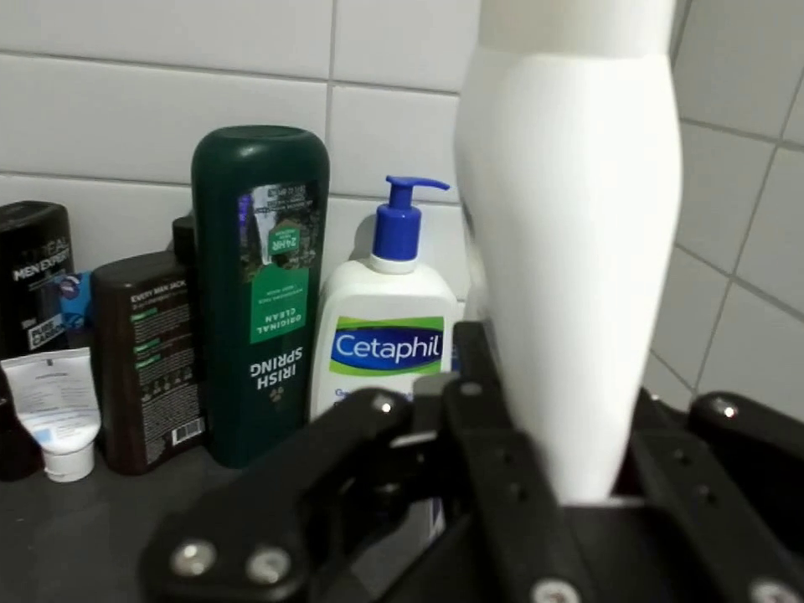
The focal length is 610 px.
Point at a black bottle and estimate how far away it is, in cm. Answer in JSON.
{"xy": [5, 334], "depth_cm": 36.6}
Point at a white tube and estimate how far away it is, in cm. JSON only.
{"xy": [58, 415], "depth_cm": 39.1}
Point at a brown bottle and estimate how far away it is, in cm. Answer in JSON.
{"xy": [146, 377], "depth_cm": 39.0}
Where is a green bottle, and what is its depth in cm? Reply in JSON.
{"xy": [264, 284], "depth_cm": 37.7}
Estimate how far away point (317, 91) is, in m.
0.40
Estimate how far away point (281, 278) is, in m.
0.38
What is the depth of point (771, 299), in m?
0.32
